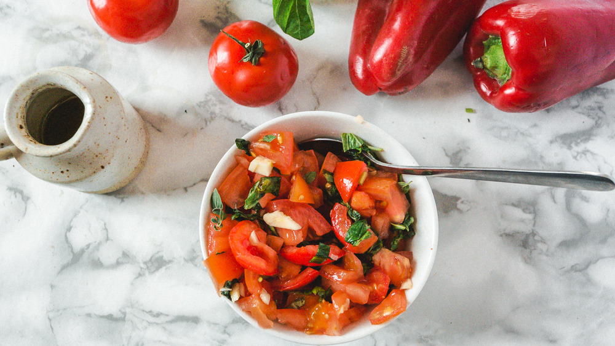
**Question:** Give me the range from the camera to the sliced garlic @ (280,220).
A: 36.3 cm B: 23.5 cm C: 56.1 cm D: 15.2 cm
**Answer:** A

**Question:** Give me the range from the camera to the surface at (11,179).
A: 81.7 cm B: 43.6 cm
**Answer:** B

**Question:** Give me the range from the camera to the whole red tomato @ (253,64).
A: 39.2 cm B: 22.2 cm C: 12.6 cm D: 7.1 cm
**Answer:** A

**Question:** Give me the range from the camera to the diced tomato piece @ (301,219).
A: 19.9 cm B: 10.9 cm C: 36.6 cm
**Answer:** C

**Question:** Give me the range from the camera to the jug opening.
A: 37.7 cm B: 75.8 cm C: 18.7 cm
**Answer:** A

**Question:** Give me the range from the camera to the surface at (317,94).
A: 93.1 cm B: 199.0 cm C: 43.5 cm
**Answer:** C

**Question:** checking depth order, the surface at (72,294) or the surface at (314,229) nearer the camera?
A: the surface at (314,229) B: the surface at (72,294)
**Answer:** A

